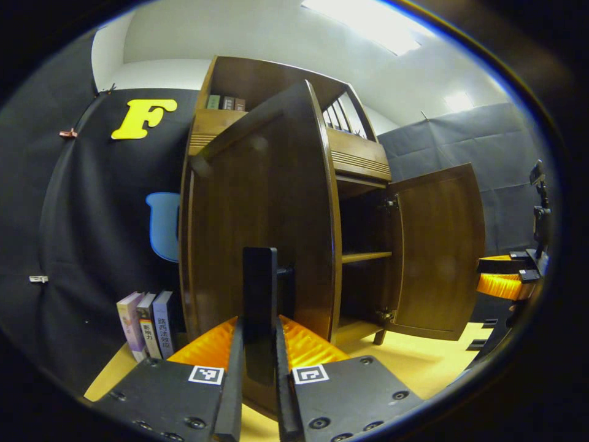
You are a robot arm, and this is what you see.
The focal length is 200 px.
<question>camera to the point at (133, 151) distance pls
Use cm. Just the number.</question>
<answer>59.4</answer>
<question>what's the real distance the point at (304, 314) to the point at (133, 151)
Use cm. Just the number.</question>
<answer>94.0</answer>
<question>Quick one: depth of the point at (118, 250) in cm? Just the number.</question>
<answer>52.7</answer>
